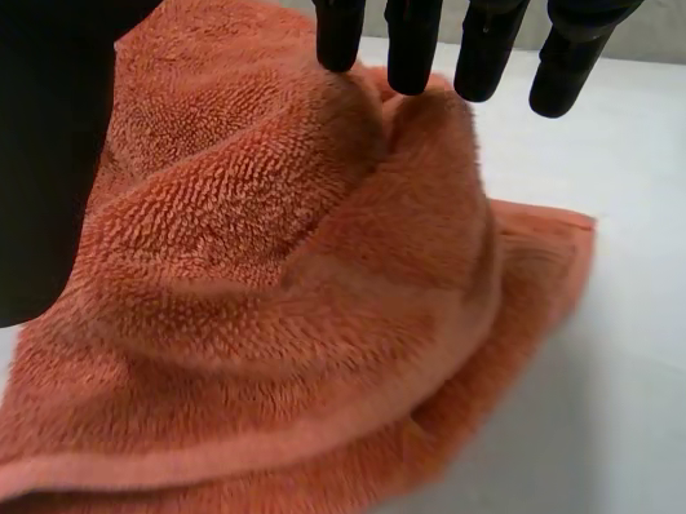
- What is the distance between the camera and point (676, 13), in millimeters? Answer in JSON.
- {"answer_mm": 560}
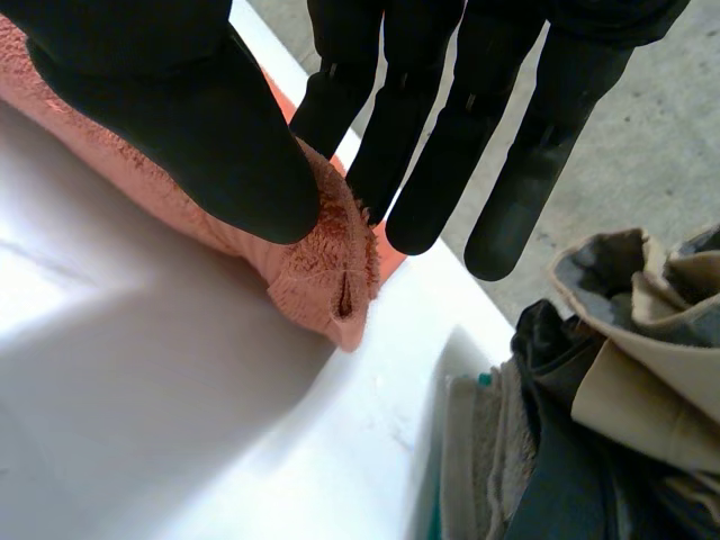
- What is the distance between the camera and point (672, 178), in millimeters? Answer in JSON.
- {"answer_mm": 511}
